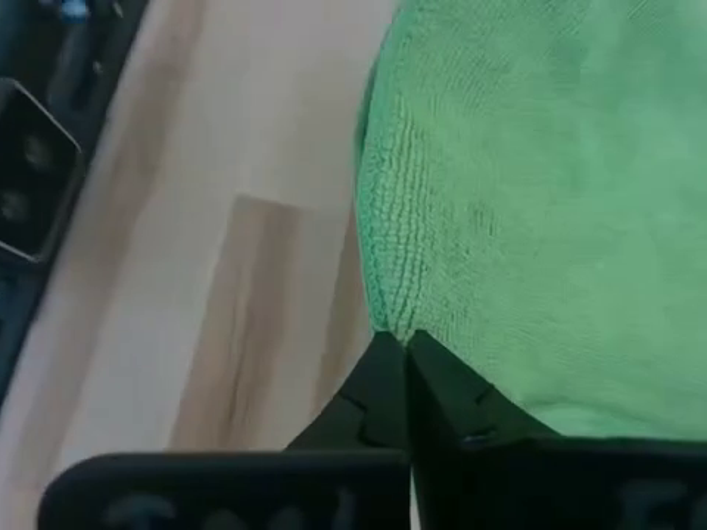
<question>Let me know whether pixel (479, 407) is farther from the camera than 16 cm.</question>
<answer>No.</answer>
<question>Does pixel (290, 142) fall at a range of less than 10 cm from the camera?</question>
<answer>No.</answer>
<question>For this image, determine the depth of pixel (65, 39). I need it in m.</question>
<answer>0.168</answer>
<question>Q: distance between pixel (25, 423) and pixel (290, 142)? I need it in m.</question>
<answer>0.134</answer>
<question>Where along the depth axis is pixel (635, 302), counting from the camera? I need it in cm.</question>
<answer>18.7</answer>
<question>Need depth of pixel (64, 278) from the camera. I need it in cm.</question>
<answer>16.4</answer>
